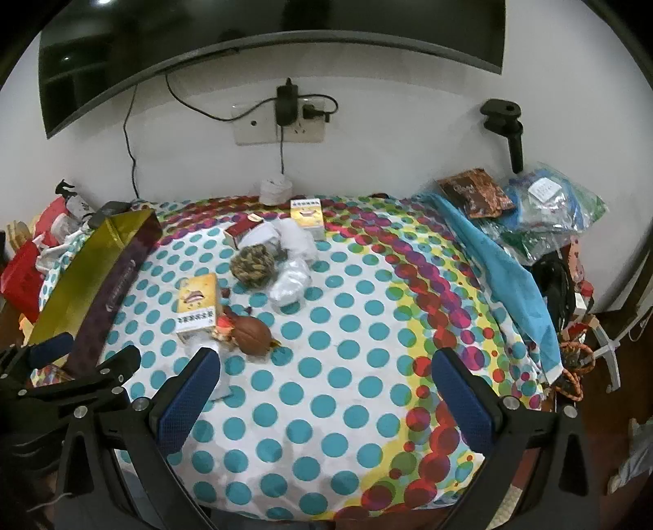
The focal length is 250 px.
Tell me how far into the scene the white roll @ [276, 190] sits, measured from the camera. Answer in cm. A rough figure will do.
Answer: The depth is 44 centimeters.
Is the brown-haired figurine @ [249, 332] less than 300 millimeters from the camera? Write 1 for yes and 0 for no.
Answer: 1
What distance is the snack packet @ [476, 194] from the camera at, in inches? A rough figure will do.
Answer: Looks like 15 inches.
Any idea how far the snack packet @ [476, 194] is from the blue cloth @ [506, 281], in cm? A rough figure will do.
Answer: That's roughly 20 centimeters.
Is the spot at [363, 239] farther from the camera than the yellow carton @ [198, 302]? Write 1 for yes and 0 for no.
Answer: 1
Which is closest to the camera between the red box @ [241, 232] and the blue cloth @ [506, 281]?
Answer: The blue cloth is closer to the camera.
